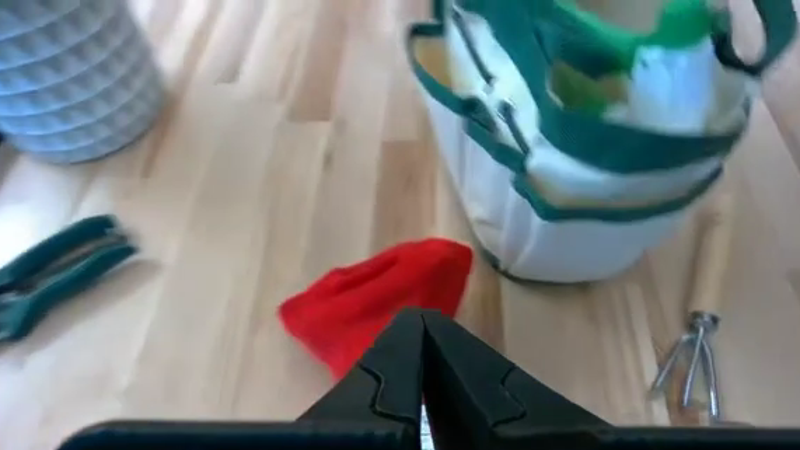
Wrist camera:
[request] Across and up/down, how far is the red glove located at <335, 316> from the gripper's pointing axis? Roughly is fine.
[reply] 33 millimetres left and 58 millimetres down.
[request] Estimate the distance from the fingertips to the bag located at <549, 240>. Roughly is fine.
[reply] 143 millimetres.
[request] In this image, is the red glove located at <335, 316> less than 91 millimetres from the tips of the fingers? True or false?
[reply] False.
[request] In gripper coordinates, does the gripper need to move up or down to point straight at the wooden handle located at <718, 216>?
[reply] Down.
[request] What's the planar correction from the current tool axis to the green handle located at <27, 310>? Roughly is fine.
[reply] 239 millimetres left and 78 millimetres down.
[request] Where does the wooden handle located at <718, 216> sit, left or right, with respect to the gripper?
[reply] Right.
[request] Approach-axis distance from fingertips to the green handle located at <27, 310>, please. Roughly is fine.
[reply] 165 millimetres.
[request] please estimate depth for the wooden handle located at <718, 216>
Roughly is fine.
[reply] 310 millimetres.
